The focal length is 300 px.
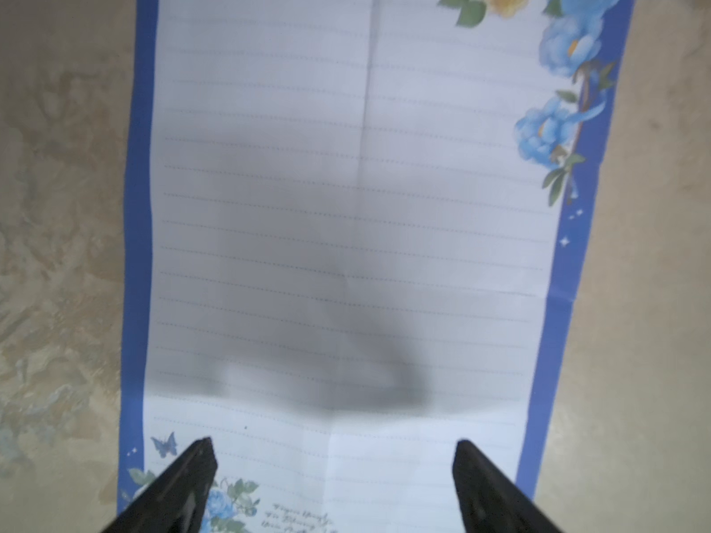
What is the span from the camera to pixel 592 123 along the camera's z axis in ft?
0.356

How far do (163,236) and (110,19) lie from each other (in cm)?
7.4

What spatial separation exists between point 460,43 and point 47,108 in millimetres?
152

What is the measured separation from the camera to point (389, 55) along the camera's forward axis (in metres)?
0.103

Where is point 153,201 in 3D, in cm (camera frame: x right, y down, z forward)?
(-7.7, -2.3, 10.7)

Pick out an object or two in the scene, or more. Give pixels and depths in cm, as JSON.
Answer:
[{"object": "letter", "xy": [339, 184], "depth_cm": 10.8}]

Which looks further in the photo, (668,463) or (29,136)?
(668,463)

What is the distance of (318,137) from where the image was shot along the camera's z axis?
0.106 meters

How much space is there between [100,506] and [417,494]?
135 mm

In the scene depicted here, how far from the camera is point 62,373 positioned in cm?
11.4

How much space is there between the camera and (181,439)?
0.120 meters

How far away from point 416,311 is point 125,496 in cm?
14.3

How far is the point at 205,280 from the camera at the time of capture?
11.1cm

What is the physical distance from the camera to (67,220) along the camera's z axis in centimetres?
10.6

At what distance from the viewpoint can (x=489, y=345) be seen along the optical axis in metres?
0.118

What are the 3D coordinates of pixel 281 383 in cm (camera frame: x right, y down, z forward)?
(-3.0, 4.3, 11.8)

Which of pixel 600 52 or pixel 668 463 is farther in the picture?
pixel 668 463
